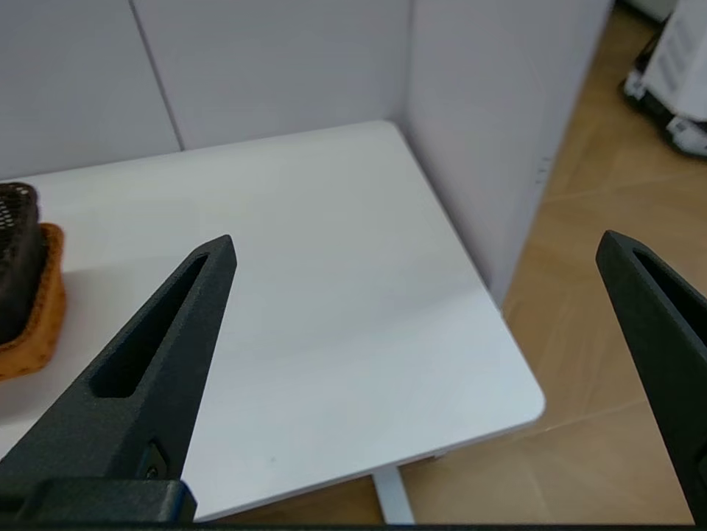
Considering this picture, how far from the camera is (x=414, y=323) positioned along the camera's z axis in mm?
547

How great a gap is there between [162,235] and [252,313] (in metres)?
0.18

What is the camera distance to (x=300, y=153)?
731 millimetres

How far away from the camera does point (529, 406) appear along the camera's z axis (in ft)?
1.54

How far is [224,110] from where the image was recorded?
26.72 inches

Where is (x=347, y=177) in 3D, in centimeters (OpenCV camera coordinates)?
(-1.0, -12.8, 70.6)

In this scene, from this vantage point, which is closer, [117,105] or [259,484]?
[259,484]

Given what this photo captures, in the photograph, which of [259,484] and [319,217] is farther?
[319,217]

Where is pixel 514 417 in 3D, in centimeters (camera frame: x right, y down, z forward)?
(15.8, 14.8, 46.3)

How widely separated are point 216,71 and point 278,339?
379mm

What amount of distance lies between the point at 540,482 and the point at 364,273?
0.69 meters

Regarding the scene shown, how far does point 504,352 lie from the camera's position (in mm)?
517

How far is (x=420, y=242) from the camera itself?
0.63 m

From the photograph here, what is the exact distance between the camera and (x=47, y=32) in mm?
547

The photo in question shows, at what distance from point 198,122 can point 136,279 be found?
25.7cm

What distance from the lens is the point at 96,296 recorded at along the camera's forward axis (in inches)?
21.51

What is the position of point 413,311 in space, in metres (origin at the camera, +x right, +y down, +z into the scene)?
(0.069, 0.054, 0.558)

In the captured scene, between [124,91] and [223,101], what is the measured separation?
135 millimetres

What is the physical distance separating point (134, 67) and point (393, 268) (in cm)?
42.8

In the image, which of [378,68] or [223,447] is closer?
[223,447]

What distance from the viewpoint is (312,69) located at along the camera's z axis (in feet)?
2.21
